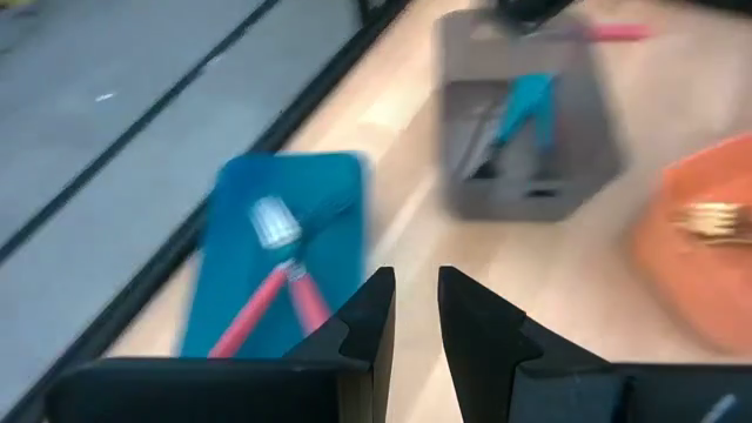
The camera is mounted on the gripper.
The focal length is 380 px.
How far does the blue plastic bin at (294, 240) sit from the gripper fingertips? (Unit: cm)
25.3
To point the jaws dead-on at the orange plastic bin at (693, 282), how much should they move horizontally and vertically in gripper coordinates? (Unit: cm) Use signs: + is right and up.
(20.7, -7.8)
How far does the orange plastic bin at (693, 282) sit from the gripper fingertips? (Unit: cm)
25.8
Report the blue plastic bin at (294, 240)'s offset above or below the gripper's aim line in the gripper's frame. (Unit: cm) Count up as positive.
-8.5
